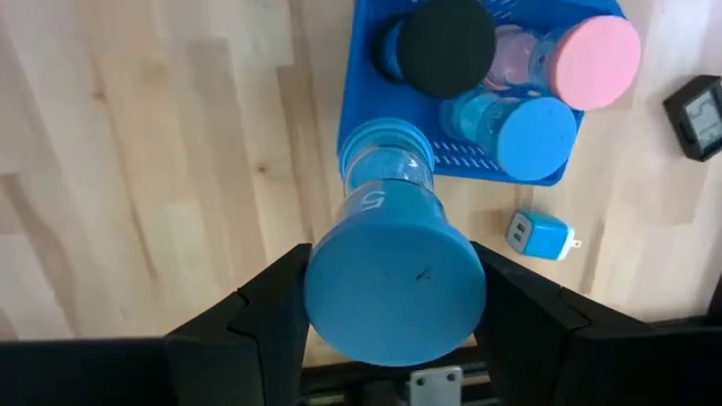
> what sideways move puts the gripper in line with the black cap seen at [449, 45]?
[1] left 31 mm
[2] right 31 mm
2
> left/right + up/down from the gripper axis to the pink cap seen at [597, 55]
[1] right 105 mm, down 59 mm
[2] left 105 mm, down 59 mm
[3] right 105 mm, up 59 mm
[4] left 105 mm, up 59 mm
3
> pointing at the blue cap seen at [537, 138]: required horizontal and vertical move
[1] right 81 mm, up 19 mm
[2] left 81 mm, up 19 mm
1
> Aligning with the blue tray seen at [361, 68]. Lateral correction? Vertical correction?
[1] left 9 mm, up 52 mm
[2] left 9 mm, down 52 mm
1
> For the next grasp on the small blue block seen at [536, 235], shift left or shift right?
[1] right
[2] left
1
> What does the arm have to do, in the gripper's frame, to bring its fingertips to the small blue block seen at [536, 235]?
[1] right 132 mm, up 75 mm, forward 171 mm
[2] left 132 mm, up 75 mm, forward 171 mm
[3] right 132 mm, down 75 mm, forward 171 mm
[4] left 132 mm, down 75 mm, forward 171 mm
3
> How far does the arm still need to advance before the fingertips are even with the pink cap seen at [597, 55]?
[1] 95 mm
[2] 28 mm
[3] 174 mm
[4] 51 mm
1
